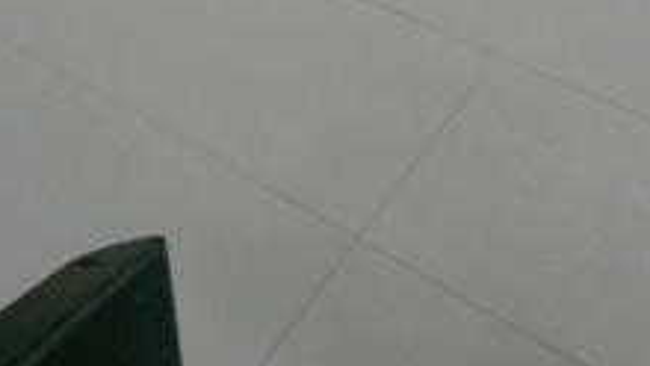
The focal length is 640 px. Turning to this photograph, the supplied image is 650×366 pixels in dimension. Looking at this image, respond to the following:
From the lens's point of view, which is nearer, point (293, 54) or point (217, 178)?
point (217, 178)

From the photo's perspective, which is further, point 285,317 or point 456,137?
point 456,137

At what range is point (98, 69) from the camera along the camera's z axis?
275 mm

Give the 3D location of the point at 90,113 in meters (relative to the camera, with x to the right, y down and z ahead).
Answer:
(-0.087, -0.026, 0.263)

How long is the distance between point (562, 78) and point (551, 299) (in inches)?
3.52

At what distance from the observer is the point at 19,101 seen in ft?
0.90

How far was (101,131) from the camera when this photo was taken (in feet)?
0.84

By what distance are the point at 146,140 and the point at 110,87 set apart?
33 millimetres

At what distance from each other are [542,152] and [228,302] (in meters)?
0.12

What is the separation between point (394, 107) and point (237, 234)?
7.3cm

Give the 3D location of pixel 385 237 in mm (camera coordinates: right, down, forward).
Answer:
(20, 18, 211)

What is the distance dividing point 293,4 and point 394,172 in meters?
0.10

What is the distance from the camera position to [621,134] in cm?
21.4

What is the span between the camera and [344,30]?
26.4cm

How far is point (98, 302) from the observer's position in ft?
0.25

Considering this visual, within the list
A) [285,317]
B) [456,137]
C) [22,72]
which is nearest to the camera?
[285,317]

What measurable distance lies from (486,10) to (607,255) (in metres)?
0.12

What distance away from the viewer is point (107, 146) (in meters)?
0.25

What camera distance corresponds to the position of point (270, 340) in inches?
7.87

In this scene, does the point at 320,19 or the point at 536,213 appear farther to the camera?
the point at 320,19

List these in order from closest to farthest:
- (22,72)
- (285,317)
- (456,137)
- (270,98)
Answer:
(285,317)
(456,137)
(270,98)
(22,72)

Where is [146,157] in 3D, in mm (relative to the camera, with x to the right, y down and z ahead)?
(-63, -9, 247)

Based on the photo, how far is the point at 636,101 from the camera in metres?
0.22
